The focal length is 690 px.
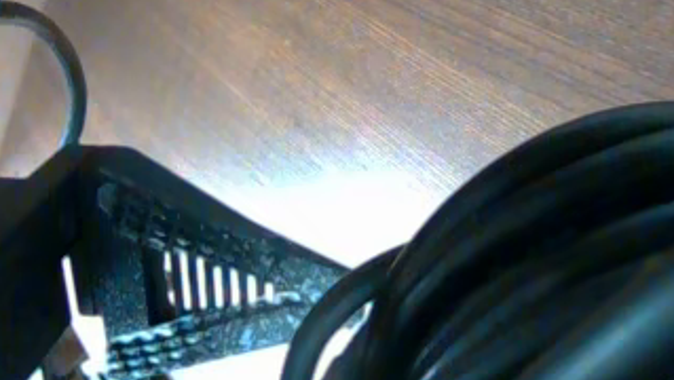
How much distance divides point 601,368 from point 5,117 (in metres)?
0.849

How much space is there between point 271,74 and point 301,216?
10.2 centimetres

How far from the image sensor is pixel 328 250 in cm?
42.1

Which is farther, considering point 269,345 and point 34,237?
point 269,345

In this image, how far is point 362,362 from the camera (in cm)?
8.9

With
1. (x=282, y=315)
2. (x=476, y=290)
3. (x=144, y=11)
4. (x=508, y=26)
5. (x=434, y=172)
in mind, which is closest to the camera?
(x=476, y=290)

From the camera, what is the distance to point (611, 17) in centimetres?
29.8

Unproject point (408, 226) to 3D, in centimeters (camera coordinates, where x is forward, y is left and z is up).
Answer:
(37.7, -4.1, -2.0)

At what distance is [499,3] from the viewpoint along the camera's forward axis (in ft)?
1.123

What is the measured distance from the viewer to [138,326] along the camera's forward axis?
197 mm

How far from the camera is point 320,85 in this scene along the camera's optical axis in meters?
0.436

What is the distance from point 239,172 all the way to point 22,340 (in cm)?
32.6

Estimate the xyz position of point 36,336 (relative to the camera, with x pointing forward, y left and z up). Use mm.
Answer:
(177, 72, -35)

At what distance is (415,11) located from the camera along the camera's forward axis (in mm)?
383

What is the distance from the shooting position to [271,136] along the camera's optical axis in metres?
0.468

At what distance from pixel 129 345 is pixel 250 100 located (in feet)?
1.000

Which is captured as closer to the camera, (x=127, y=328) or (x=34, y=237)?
(x=34, y=237)

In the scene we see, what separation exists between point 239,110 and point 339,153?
0.354ft

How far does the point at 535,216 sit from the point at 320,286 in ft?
0.354

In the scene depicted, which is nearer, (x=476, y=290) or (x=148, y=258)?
(x=476, y=290)

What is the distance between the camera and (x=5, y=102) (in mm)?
798

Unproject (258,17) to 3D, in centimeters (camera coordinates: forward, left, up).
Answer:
(48.6, 5.4, 12.2)

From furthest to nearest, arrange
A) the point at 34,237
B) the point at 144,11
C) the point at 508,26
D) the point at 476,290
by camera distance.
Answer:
the point at 144,11, the point at 508,26, the point at 34,237, the point at 476,290
